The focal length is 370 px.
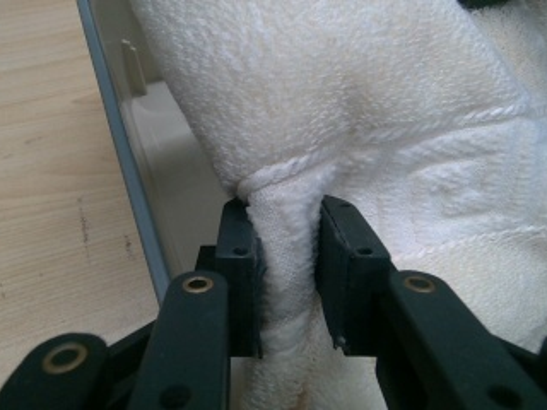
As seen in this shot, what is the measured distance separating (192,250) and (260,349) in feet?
0.38

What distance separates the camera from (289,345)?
93mm

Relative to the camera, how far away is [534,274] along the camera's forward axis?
13.6 centimetres

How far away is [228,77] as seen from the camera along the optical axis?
8.8cm

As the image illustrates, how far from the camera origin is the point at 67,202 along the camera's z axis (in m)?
0.21

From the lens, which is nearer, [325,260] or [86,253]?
[325,260]

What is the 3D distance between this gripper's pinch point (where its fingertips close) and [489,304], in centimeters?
7.2

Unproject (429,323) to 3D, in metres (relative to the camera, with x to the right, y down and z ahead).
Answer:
(0.026, 0.020, 0.063)

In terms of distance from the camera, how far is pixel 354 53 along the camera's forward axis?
0.338 feet

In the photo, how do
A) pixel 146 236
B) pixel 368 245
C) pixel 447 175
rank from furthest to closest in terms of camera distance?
1. pixel 447 175
2. pixel 146 236
3. pixel 368 245

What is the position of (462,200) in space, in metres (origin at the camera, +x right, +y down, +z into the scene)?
(0.064, -0.001, 0.130)

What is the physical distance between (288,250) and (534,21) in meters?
0.14

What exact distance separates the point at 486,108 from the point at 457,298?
0.08 meters

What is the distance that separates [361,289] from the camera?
0.257ft

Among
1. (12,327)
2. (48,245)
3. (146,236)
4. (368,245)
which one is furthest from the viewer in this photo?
(48,245)

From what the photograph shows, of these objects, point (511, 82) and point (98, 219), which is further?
point (98, 219)

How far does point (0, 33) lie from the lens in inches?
10.75

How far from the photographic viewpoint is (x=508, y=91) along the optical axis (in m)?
0.13

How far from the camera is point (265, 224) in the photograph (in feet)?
0.30

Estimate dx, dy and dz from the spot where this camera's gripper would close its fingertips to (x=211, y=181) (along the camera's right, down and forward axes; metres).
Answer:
(-0.040, -0.021, 0.109)

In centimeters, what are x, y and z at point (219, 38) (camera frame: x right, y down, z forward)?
(-1.3, -3.9, 8.5)

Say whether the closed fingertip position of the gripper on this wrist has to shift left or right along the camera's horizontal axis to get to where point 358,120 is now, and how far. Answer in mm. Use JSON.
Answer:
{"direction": "right", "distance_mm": 23}

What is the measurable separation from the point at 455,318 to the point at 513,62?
0.401 ft

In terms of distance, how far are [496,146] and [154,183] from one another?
0.17m

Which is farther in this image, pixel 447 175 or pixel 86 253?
pixel 86 253

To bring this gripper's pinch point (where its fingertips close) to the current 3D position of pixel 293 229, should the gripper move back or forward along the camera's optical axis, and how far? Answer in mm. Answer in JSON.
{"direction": "back", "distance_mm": 21}

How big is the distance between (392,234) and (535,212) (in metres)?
0.06
